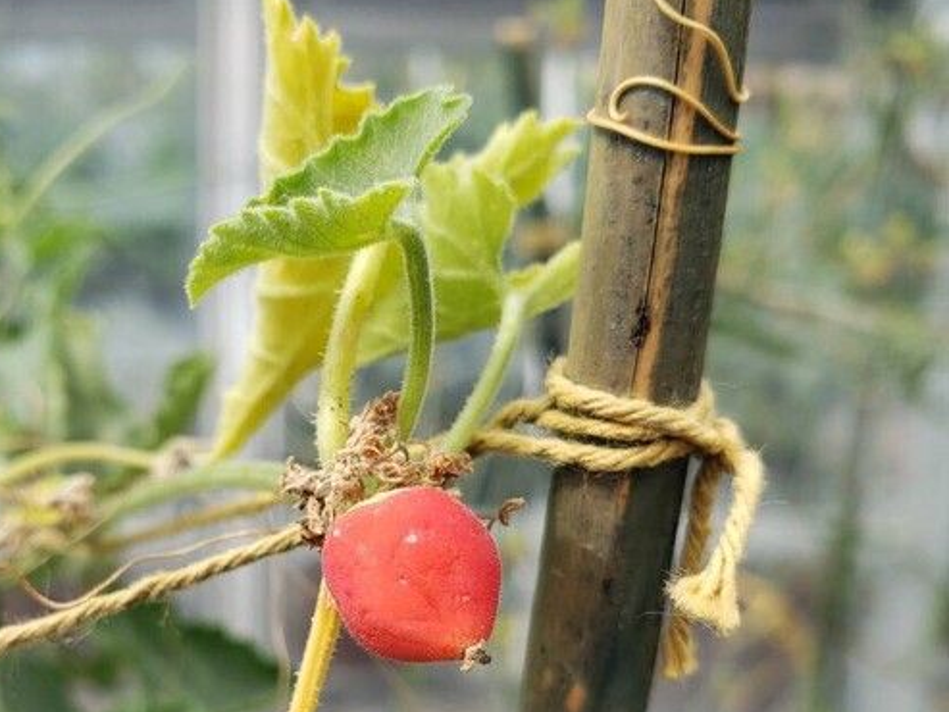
(1) The twine knot at (651,447) is how far from the camera?
Solution: 287 mm
